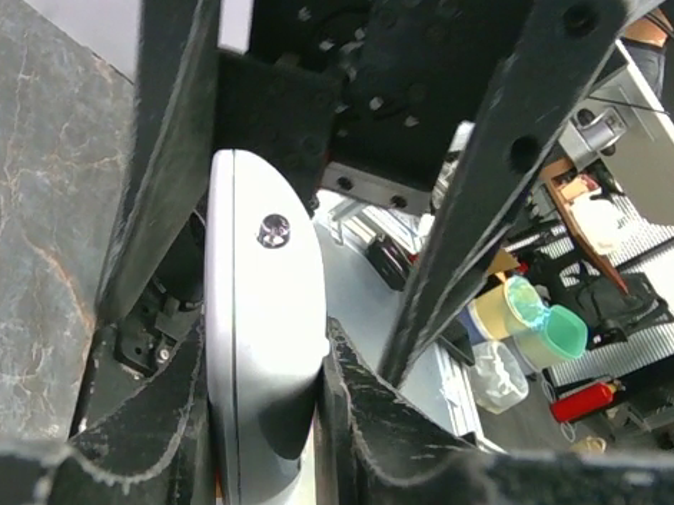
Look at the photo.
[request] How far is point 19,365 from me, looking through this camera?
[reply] 36.8 centimetres.
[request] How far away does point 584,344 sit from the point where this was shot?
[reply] 298.0 centimetres.
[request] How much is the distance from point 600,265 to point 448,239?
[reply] 347.9 centimetres.
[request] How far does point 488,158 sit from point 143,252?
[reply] 9.6 centimetres.
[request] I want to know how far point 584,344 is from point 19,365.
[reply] 295.7 centimetres.
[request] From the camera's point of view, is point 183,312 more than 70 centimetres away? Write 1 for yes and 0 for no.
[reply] 0
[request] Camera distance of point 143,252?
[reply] 17.0 centimetres.
